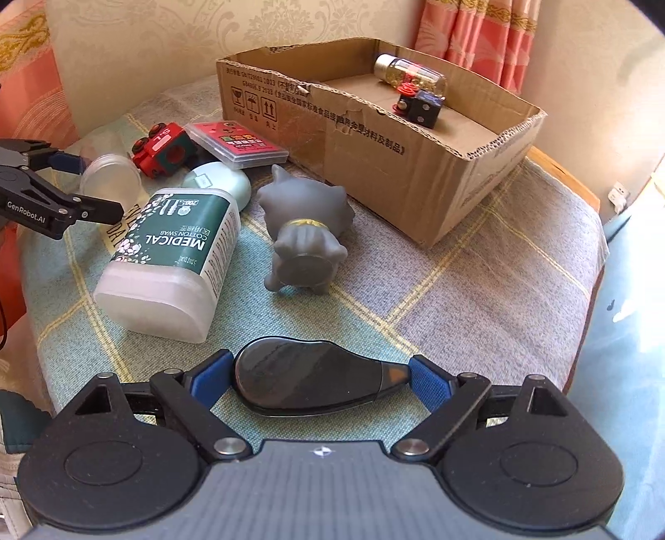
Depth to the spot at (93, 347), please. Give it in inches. 6.0 inches.
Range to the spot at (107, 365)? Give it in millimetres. 147 millimetres.
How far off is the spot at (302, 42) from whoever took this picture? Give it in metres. 0.471 metres.
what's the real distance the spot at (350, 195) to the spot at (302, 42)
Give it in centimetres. 48.6 centimetres.
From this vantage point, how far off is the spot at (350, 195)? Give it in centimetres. 22.1 centimetres.
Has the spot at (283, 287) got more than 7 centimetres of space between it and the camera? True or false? True.
